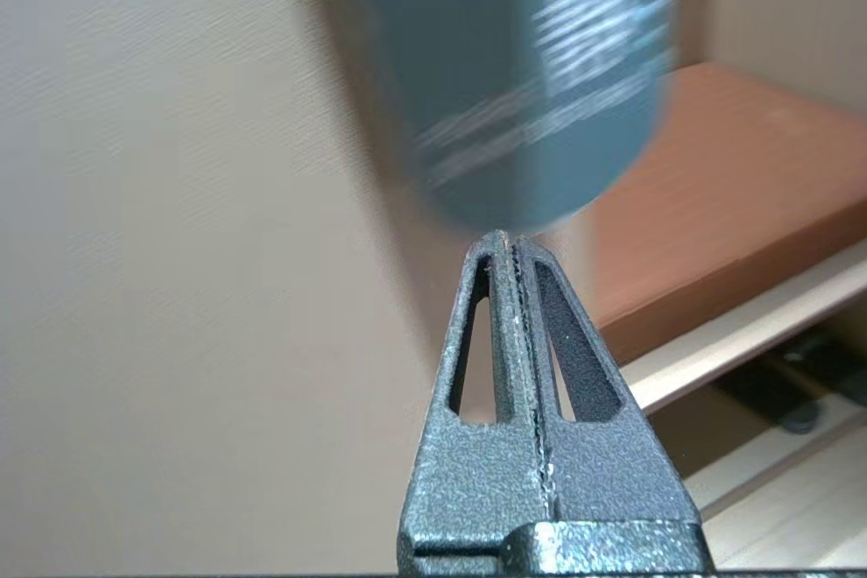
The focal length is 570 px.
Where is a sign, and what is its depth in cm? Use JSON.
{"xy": [512, 83], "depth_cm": 15.6}
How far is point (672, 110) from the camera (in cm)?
86.7
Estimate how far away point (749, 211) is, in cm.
67.0
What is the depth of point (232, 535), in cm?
29.1
